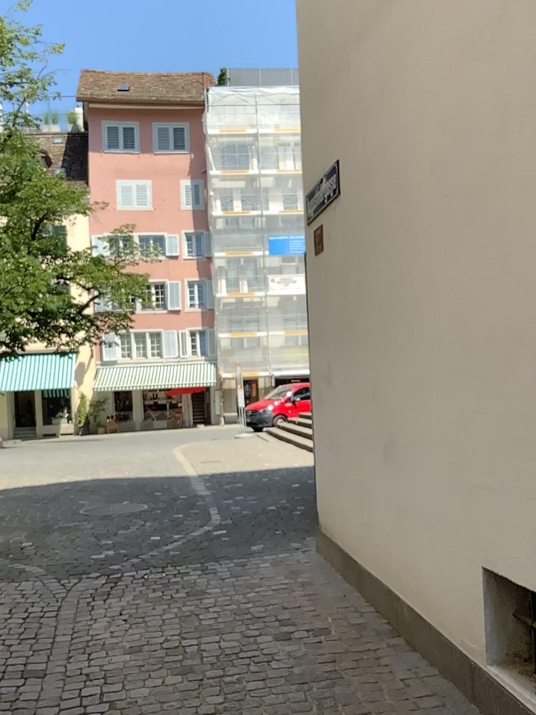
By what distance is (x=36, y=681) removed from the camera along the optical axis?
3.75 m

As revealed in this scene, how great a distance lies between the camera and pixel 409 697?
131 inches

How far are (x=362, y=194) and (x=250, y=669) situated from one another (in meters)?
2.53

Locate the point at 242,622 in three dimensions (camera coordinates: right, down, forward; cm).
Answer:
(-14, 142, 441)

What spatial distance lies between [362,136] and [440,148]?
3.99 feet

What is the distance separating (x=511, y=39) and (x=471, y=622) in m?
2.12

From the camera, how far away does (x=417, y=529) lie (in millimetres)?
3903

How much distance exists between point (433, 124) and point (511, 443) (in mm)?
1400

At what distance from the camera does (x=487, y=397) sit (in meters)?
3.08

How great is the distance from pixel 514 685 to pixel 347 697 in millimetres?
771

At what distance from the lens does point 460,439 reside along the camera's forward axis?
11.0 feet

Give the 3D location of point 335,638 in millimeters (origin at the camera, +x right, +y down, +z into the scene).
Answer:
(337, 1390, 4083)

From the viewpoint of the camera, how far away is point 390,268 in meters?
4.17

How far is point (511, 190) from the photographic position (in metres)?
2.81

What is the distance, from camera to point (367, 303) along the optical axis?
463 centimetres

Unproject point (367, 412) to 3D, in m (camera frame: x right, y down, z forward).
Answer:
(0.56, 0.31, 4.71)

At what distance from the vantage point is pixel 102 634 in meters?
4.36
